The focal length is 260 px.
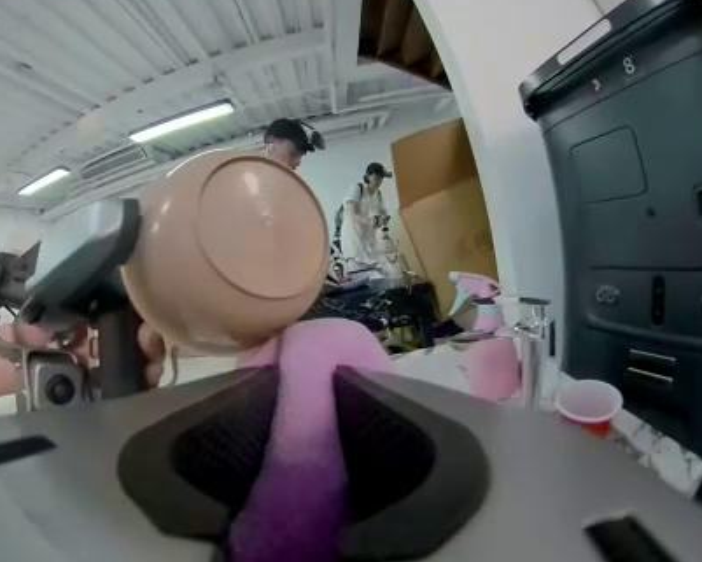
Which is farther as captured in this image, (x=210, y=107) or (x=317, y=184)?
(x=317, y=184)

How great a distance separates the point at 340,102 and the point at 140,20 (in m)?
2.169

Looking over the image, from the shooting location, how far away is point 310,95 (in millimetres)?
2684

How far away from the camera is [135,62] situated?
129.2 cm

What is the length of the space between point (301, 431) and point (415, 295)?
2.987 ft

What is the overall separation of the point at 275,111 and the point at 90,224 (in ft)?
11.844

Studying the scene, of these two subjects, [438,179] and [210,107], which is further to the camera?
[210,107]

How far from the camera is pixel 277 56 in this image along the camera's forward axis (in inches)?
66.56

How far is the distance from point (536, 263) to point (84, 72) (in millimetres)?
3268

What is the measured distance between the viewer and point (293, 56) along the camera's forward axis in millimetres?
1754

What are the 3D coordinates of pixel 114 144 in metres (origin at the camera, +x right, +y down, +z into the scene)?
(-3.022, -1.681, 2.276)

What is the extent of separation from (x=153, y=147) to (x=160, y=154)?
0.518 ft

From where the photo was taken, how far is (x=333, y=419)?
0.109m

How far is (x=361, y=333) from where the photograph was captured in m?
0.127

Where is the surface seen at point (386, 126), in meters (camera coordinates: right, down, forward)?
(0.552, -2.127, 3.332)

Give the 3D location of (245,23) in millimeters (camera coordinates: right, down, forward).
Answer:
(-755, -1995, 1359)

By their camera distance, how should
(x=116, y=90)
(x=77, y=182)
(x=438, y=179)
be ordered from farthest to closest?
(x=77, y=182)
(x=116, y=90)
(x=438, y=179)

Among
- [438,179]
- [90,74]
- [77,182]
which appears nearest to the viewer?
[438,179]

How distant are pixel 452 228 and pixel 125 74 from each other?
287.0 cm

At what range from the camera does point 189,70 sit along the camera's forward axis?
1.620 m

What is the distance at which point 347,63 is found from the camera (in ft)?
6.366

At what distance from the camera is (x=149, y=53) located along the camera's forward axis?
1.278 m

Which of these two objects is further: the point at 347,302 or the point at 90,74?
the point at 90,74
